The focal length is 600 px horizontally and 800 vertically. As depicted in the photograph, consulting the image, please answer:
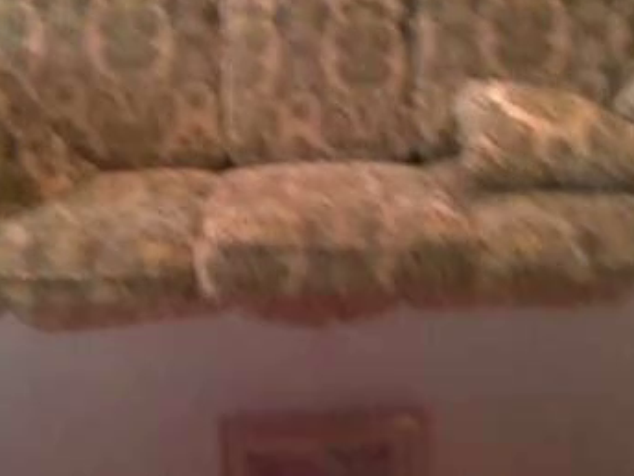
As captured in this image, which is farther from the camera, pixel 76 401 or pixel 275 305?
pixel 275 305

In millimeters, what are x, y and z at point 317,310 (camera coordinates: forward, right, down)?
(777, -1, 71)

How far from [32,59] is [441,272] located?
122.3 cm

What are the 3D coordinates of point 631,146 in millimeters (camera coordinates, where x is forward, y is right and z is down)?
(1350, 674, -145)

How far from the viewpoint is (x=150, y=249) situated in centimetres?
119.3

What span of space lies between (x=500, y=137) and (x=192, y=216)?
706 millimetres

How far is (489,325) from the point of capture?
0.729 meters

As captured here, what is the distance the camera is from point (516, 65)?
1.718 meters

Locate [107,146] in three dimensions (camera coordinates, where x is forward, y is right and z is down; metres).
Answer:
(1.686, -0.597, -0.193)

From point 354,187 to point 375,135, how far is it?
13.44 inches

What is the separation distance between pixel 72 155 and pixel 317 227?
77.1 centimetres

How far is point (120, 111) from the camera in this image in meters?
1.688

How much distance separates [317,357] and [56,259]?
2.369 feet

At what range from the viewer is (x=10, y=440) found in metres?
0.538

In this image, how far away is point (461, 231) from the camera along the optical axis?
47.47 inches

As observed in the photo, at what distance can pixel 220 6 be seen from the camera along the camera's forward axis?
5.646 feet

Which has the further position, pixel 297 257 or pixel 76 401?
pixel 297 257

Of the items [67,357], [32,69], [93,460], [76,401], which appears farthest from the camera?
[32,69]

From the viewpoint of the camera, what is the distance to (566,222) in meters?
1.246

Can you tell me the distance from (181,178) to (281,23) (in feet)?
1.413

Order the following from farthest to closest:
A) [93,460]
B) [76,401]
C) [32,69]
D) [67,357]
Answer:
[32,69] > [67,357] > [76,401] > [93,460]

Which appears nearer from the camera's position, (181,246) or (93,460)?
(93,460)

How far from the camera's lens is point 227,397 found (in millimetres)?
604
